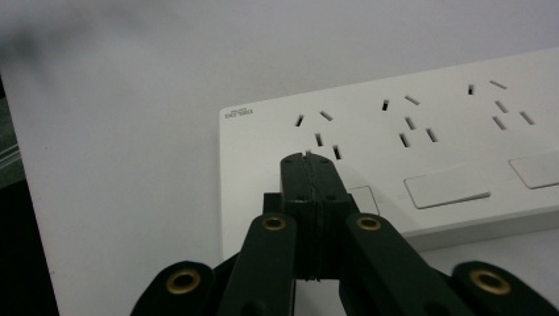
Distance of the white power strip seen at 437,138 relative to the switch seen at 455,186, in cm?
Approx. 2.4 cm.
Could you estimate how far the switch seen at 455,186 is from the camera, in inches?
Approx. 4.5 in.
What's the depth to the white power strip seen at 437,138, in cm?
Approx. 12.7 cm.
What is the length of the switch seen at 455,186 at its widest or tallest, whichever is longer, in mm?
Approx. 29 mm.
